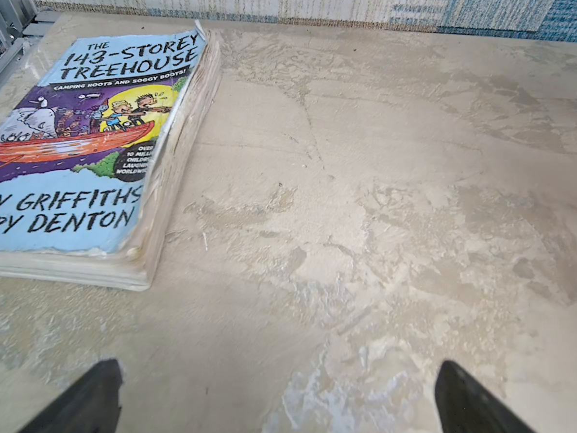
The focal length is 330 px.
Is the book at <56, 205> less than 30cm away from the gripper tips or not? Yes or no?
yes
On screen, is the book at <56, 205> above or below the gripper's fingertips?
above
